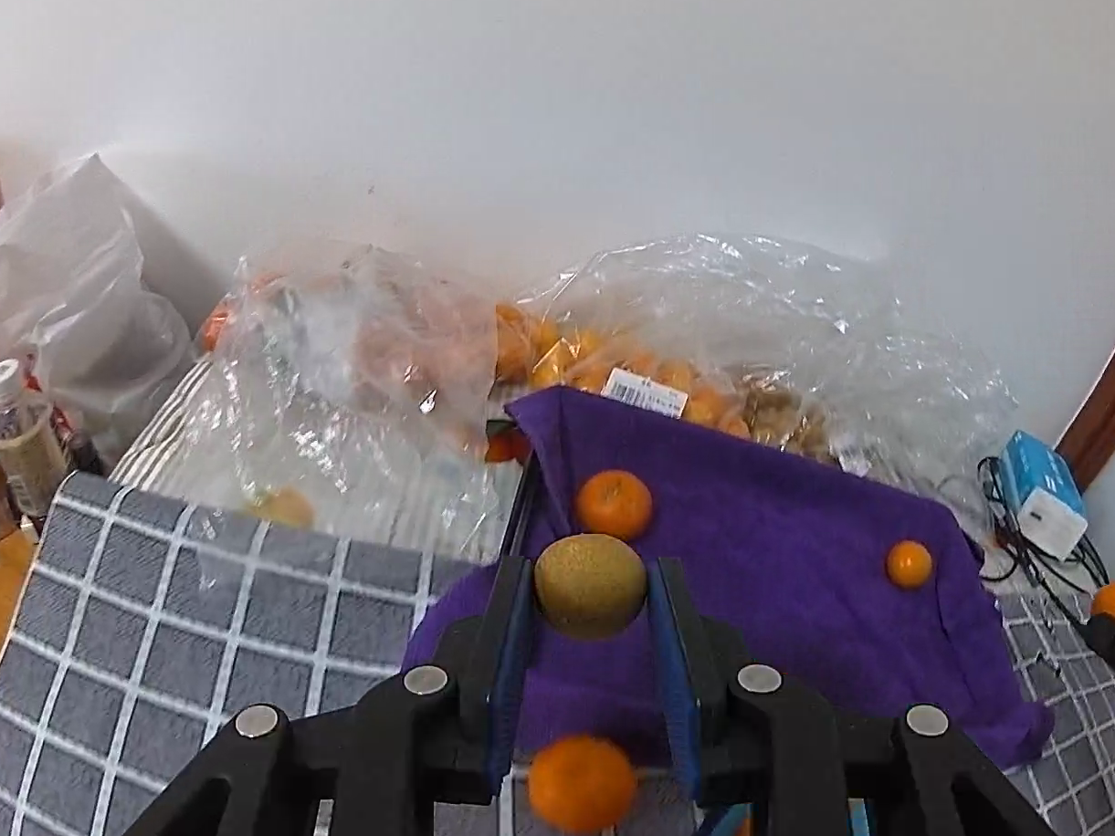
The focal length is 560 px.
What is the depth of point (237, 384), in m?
0.26
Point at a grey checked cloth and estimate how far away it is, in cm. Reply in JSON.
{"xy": [159, 618], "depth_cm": 19.0}
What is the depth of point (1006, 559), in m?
0.41
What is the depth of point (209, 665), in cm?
18.7
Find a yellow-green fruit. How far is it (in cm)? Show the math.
Pixel: (590, 580)
Edge pixels: (590, 534), (590, 639)
Size in pixels = 639 - 534 = 105 px
Physical size ≈ 2.2 cm
Distance = focal length * physical size / size in pixels = 560 * 2.2 / 105 = 11.7 cm
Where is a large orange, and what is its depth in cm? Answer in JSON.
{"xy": [580, 778], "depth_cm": 17.8}
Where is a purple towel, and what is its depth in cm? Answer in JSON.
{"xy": [783, 544], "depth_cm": 34.6}
